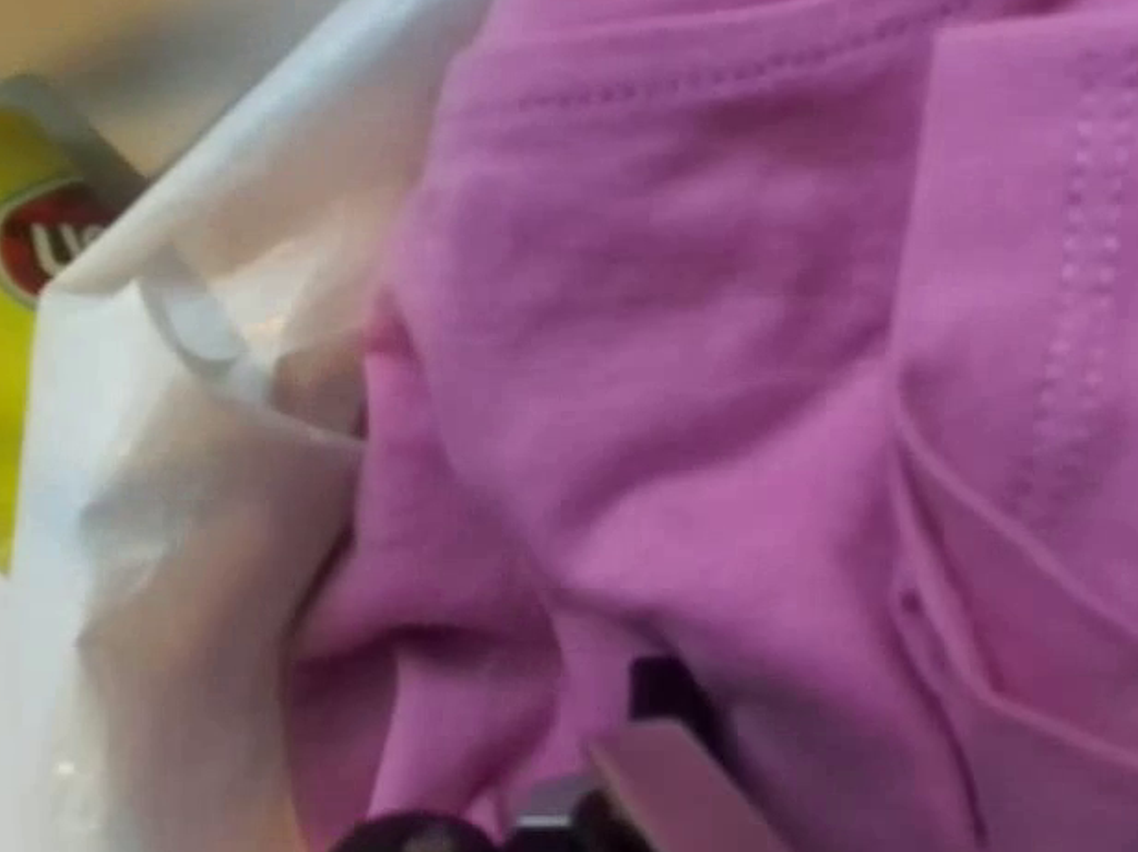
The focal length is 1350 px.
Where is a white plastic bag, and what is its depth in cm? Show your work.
Pixel: (189, 454)
Opposite edges: (29, 414), (348, 508)
Size in pixels = √((348 − 29)² + (508 − 414)²) = 333 px
True size ≈ 3.6 cm
Distance = focal length × true size / size in pixels = 1350 × 3.6 / 333 = 14.6 cm
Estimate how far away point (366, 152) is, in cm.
15.6
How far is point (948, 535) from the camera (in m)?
0.12
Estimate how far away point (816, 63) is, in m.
0.13
